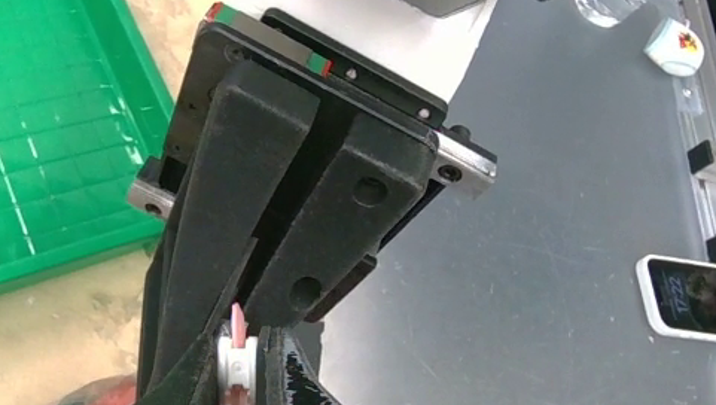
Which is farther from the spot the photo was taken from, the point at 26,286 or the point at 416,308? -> The point at 416,308.
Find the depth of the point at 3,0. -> 20.0 inches.
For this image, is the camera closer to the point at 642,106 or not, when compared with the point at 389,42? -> Nope.
